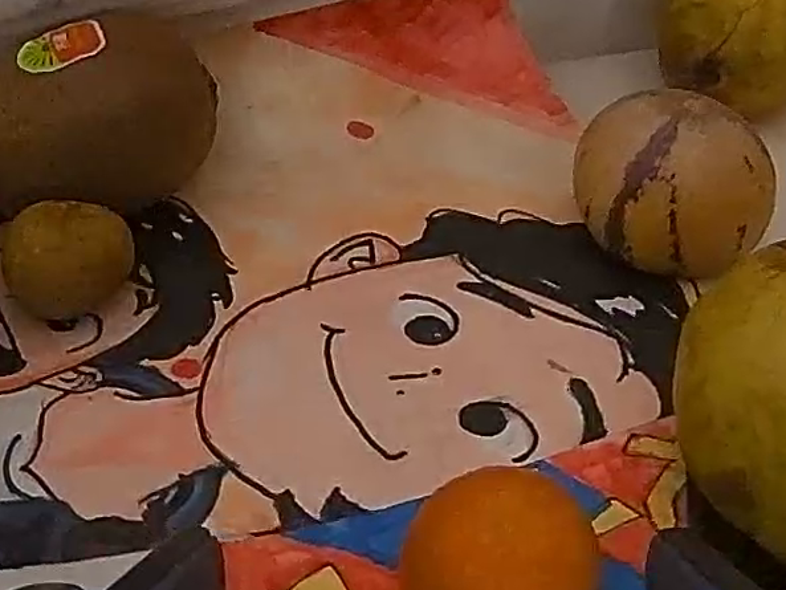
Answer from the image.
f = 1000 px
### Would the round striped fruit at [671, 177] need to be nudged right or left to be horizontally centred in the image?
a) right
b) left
b

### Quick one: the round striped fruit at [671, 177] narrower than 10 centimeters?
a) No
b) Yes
b

